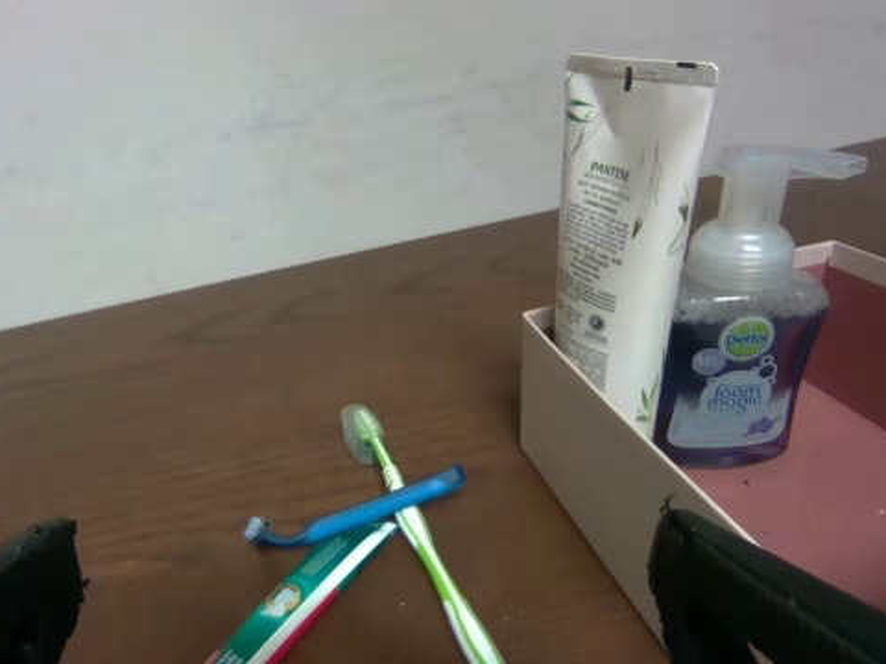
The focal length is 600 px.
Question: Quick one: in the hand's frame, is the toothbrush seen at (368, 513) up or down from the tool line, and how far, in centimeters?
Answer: Down 14.9cm.

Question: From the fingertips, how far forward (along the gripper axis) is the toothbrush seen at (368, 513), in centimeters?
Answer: Approximately 16.8cm.

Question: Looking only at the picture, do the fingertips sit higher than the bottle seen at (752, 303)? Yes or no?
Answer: No.

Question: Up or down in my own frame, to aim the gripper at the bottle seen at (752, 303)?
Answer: Down.

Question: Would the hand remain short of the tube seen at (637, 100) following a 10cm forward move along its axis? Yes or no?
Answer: Yes.

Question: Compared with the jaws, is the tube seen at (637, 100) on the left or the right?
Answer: Right.

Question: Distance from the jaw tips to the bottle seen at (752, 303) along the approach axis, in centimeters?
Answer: Approximately 18.1cm.

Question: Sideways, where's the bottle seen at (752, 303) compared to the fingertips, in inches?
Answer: Right 7.2in.

